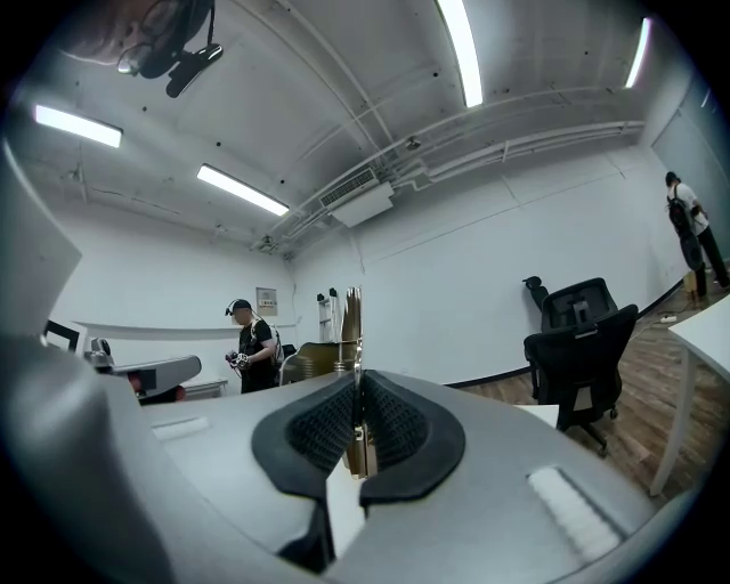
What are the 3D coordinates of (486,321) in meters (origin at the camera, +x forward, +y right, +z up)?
(1.796, 1.465, -0.358)

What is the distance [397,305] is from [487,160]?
2.389 meters

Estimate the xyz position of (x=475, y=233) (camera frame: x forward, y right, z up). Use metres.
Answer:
(1.892, 1.397, 0.732)

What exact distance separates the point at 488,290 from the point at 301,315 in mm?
3273

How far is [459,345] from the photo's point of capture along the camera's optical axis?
77.16 inches

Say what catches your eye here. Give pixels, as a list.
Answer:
- office chair (582, 330)

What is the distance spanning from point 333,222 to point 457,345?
2946 mm

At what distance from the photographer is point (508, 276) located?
1.661m

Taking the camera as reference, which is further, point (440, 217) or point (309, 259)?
point (309, 259)

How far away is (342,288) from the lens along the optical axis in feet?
9.738

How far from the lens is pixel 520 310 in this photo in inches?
61.81

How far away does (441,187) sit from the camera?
7.006ft

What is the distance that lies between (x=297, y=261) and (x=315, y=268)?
673mm

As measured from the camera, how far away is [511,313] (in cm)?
163.1

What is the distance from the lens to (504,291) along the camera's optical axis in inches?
66.31

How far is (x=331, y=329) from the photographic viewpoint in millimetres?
2879

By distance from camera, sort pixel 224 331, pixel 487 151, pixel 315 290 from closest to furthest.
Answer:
pixel 487 151 → pixel 224 331 → pixel 315 290

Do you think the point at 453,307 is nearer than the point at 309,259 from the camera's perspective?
Yes
